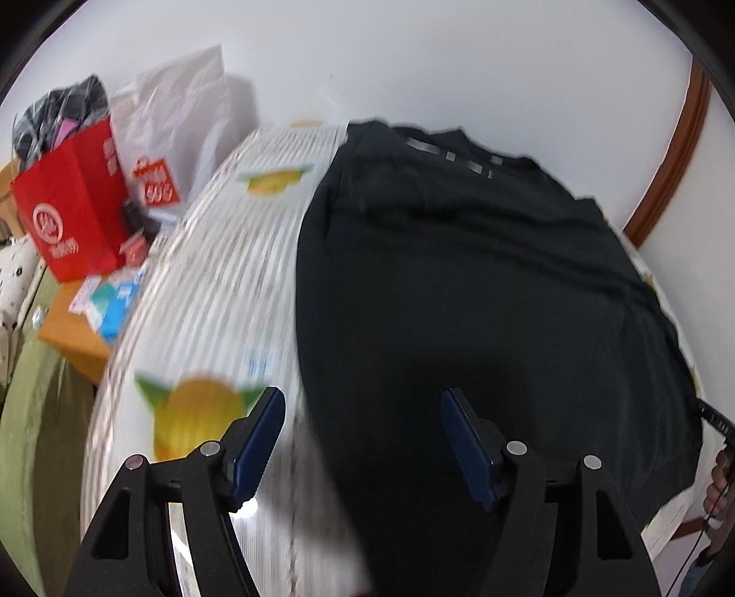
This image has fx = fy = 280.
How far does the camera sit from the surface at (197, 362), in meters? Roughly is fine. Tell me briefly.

In this image, the depth of the surface at (197, 362) is roughly 0.14 m.

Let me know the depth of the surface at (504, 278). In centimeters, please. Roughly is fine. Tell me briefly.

The camera is separated from the surface at (504, 278) by 21 cm.

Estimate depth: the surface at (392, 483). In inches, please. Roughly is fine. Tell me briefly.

Relative to the camera, the surface at (392, 483) sits at a depth of 5 in.

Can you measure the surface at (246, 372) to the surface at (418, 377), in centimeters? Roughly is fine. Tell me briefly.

A string stretched from the surface at (246, 372) to the surface at (418, 377) would measure 10 cm.

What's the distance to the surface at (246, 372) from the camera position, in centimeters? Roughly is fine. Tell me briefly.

The surface at (246, 372) has a depth from the camera of 14 cm.

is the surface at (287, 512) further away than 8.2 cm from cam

Yes.

